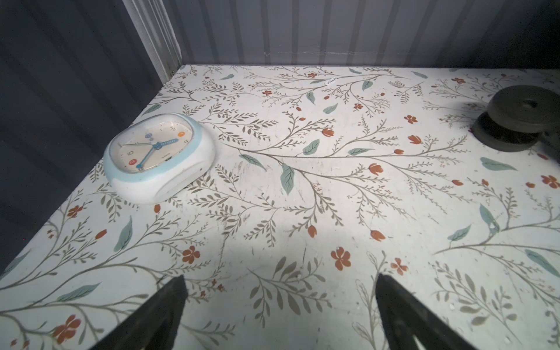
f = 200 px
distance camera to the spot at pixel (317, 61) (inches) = 16.1
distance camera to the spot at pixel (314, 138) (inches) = 9.9
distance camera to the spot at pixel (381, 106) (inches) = 11.3
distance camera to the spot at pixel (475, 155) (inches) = 8.8
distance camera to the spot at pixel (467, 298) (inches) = 5.6
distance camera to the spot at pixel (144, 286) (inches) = 6.1
